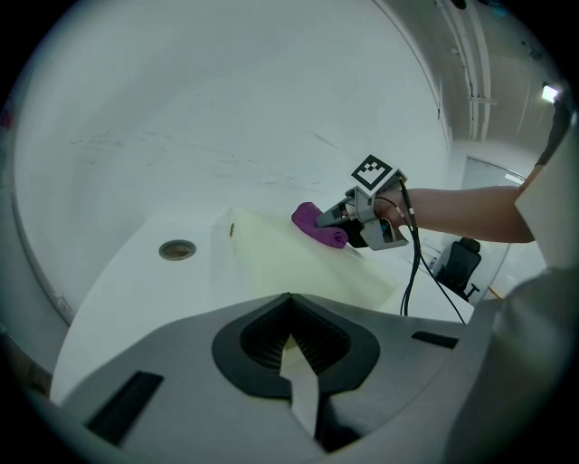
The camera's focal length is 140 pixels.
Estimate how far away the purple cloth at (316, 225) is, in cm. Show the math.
Actual size ≈ 14.2 cm
Opposite edges: (297, 208), (342, 248)
Apparent size = √((342 − 297)² + (248 − 208)²) = 60 px
Distance = focal length × actual size / apparent size = 140 × 14.2 / 60 = 33.1 cm
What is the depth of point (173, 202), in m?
0.257
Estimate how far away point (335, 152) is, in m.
0.395
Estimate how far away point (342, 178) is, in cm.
45.2
